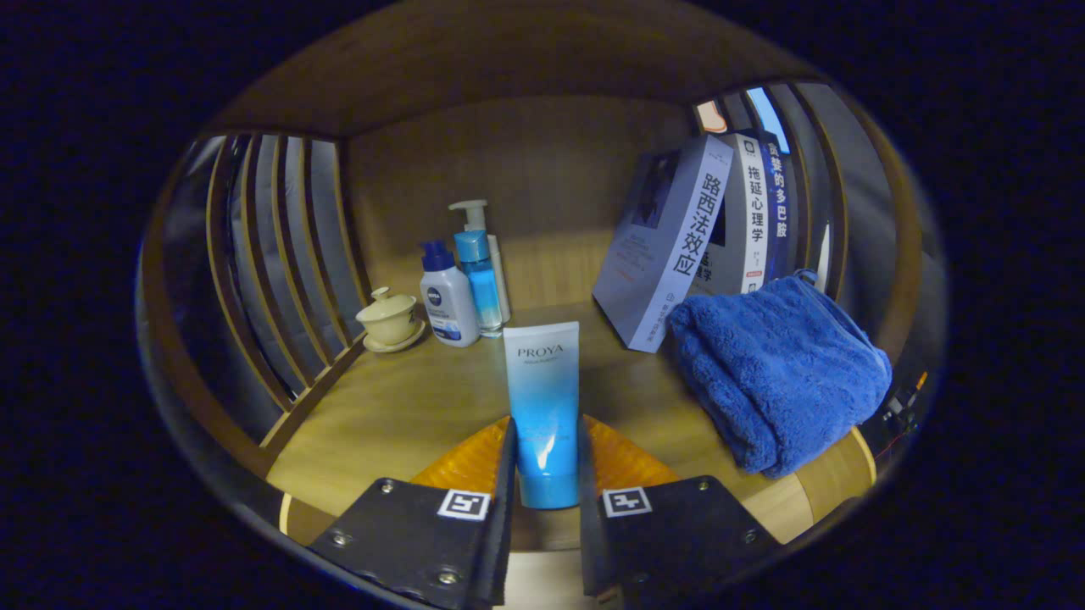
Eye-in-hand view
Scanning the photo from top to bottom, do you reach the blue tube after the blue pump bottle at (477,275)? yes
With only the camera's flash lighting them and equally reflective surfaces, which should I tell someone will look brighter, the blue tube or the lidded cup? the blue tube
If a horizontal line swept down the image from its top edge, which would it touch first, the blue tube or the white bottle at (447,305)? the white bottle
